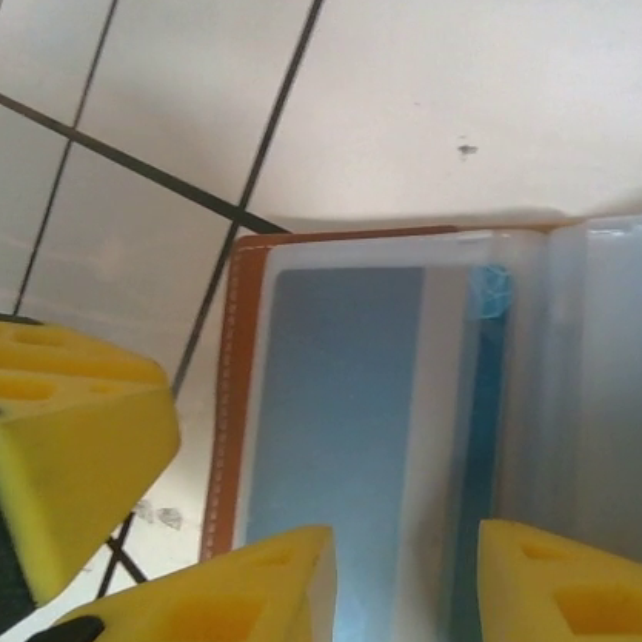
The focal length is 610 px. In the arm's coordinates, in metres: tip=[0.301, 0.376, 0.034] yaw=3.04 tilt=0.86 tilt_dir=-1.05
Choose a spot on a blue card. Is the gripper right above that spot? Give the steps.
Blue card: at (484, 401)
Spot straight below the gripper: (439, 546)
Gap right in the image ≈ 0.010 m
Gap up in the image ≈ 0.023 m
Image right, in the arm's axes = (cos(yaw), sin(yaw)) = (cos(3.04), sin(3.04)) = (-0.995, 0.101)
Image up, in the arm's axes = (-sin(yaw), cos(yaw)) = (-0.101, -0.995)
Move = gap right × image right + gap up × image up = 0.010 × (-0.995, 0.101) + 0.023 × (-0.101, -0.995) = (-0.012, -0.022) m
New position = tip + move = (0.301, 0.376) + (-0.012, -0.022) = (0.289, 0.354) m
Distance to move = √((-0.012)² + (-0.022)²) = 0.025 m
Lined up (within 0.02 m)? 0.025 ≥ 0.02, so no
